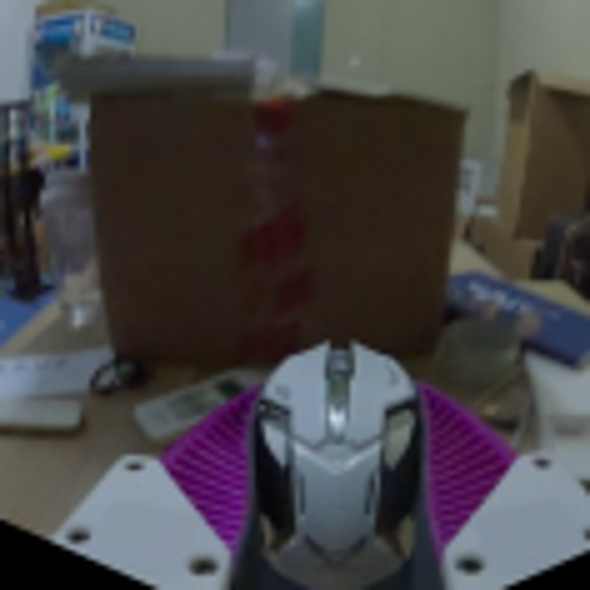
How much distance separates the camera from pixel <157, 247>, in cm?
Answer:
45.8 centimeters.
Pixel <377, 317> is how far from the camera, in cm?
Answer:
51.7 centimeters.
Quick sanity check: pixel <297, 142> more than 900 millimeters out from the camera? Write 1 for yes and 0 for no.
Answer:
0
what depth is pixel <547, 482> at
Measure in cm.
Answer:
8.2 centimeters.
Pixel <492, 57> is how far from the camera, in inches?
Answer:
121.5 inches.
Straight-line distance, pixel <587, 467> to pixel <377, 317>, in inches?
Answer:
11.8 inches.
